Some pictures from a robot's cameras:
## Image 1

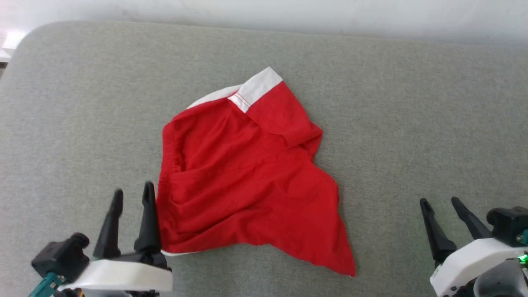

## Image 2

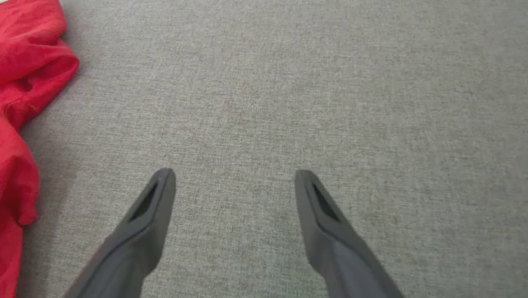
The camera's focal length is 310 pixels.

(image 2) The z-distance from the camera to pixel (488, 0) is 26 cm.
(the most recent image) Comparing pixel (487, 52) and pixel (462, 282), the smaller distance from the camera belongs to pixel (462, 282).
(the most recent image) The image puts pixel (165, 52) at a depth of 23 cm.
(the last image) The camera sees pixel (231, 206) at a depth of 17 cm.
